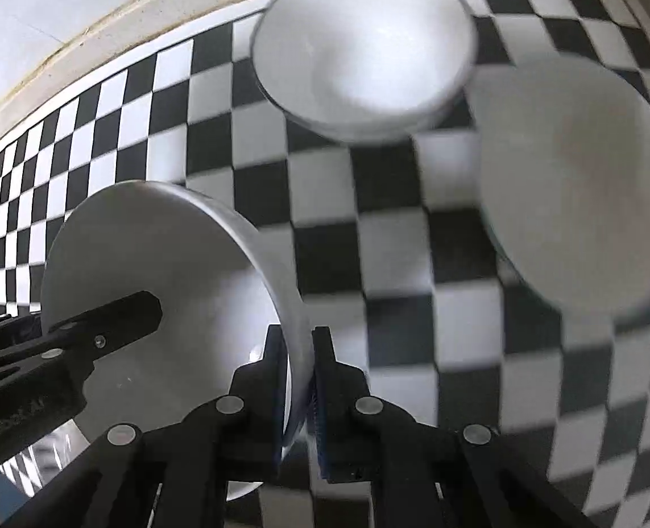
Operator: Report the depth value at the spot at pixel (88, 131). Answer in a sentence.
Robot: The camera's distance to the spot at pixel (88, 131) comes out to 25.5 centimeters.
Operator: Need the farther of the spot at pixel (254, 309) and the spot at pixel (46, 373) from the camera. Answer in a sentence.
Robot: Ranking the spot at pixel (254, 309) and the spot at pixel (46, 373) by depth, the farther comes out as the spot at pixel (254, 309).
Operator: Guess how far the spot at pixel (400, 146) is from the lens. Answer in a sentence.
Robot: The depth at the spot at pixel (400, 146) is 18.7 centimeters.
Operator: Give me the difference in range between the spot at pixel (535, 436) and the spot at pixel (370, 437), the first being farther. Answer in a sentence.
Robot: The depth of the spot at pixel (535, 436) exceeds that of the spot at pixel (370, 437) by 8.7 centimeters.
